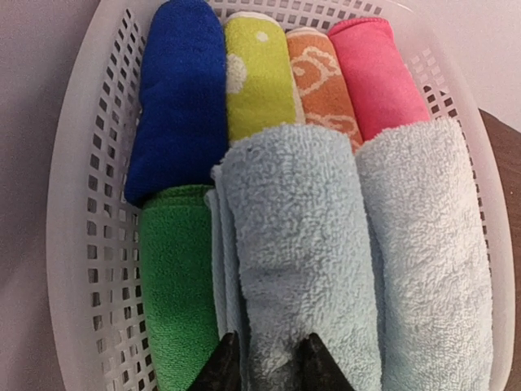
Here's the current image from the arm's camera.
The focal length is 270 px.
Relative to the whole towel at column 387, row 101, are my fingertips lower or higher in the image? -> The fingertips are lower in the image.
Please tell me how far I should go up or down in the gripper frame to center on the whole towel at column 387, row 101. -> Go 8.2 cm up.
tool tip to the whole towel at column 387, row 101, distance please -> My estimate: 17.1 cm.
